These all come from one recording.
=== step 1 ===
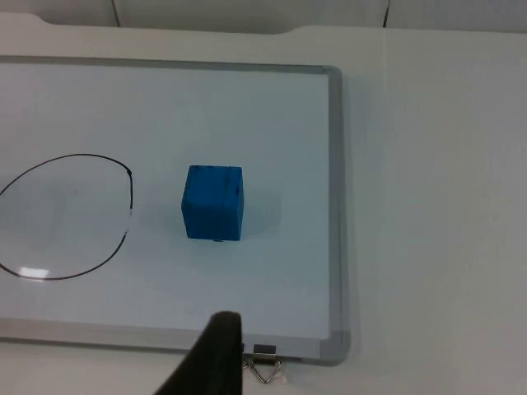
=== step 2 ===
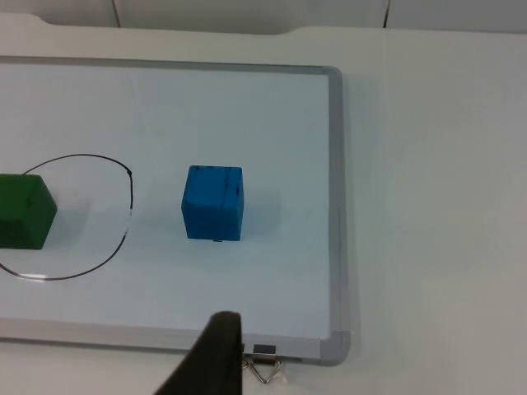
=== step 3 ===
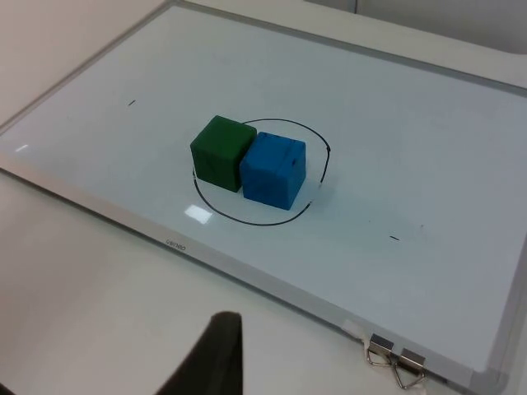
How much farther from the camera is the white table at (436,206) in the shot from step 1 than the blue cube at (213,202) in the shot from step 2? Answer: 2.7 inches
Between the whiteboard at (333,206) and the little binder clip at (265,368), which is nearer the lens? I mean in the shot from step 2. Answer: The little binder clip
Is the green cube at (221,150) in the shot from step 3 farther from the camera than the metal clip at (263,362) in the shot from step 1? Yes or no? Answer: Yes
